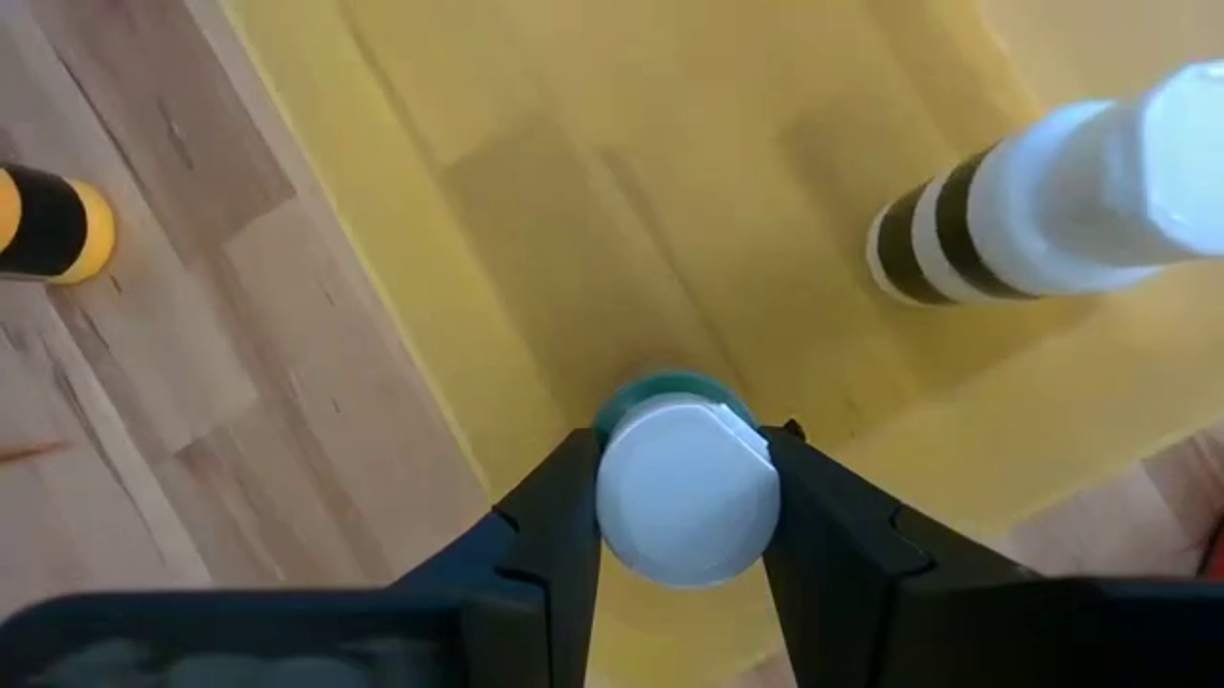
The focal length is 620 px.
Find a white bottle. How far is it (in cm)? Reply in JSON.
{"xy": [1085, 203], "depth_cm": 9.6}
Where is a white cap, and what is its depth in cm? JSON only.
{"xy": [685, 488], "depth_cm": 8.8}
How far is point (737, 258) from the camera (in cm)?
18.8
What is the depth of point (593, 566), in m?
0.087
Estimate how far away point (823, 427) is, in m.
0.187
